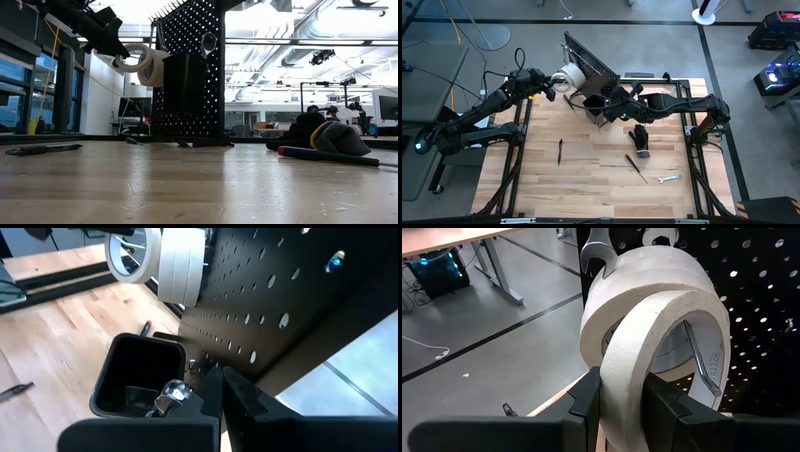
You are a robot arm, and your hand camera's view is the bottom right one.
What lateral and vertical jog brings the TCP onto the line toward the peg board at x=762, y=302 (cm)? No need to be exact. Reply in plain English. To point right at the peg board at x=762, y=302, I need to shift 15 centimeters right and 2 centimeters up.
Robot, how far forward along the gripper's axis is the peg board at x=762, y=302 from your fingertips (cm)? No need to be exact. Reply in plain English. Along the gripper's pointing direction, the peg board at x=762, y=302 lies ahead of the fingertips by 10 centimeters.
